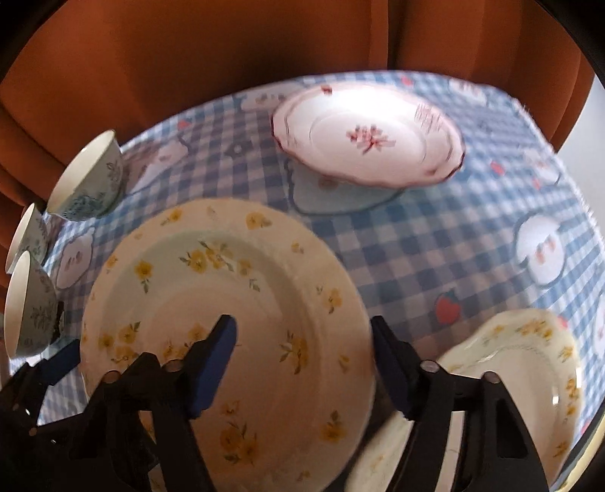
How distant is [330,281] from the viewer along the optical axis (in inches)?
4.57

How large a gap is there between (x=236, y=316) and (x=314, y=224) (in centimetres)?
8.6

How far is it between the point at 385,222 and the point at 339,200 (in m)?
0.040

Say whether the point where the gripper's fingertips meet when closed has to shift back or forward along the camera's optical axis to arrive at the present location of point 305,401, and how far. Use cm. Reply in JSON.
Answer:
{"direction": "back", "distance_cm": 2.8}

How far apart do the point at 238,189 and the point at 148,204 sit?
10.7cm

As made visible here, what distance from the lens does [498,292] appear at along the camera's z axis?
132 mm

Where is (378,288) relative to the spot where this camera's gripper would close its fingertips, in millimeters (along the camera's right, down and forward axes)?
(50, -18, 17)

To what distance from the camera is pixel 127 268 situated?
0.130 meters

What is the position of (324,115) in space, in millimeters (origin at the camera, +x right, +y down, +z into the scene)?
(25, -154, 213)

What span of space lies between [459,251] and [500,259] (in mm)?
46

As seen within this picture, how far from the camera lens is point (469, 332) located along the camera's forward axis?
125mm

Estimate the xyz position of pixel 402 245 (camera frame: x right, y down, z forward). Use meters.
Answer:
(0.073, -0.010, 0.157)

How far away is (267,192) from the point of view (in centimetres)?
19.0

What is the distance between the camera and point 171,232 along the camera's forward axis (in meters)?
0.135

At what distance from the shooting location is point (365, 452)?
0.077 metres

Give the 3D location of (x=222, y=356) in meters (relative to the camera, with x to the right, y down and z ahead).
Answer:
(-0.034, 0.042, 0.091)

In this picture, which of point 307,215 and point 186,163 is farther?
point 186,163

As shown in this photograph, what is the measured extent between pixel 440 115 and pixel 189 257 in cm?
26.6

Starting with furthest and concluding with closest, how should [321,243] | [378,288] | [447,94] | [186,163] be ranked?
[447,94]
[186,163]
[378,288]
[321,243]

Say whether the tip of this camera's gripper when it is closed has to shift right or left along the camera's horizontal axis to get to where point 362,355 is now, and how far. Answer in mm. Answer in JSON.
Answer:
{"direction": "right", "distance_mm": 28}

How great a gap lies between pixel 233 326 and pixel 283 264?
0.041 meters

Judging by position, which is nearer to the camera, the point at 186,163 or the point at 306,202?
the point at 306,202

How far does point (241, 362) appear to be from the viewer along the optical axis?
12.7cm

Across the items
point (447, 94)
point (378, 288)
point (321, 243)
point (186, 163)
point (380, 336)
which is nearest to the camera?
point (380, 336)

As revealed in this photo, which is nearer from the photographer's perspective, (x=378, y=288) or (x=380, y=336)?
(x=380, y=336)

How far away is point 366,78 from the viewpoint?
10.00 inches

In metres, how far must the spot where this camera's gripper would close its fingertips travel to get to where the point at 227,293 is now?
0.052
